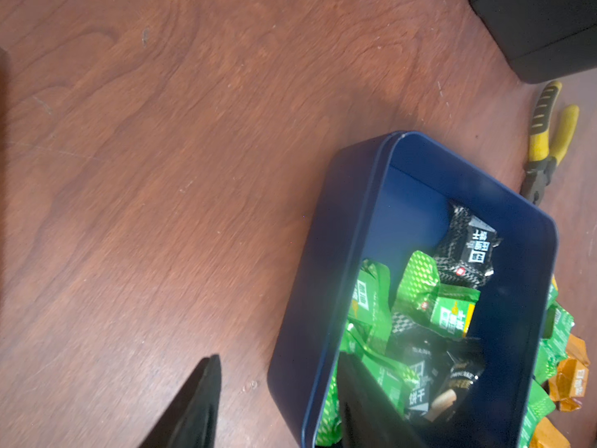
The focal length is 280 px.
To look directly at the green packet near <541, 405>, should a person sharing the camera's viewpoint turn left or right?

right

Sharing only one half of the picture, left or right, which half would mostly show the green packet near <541, 405>?

right

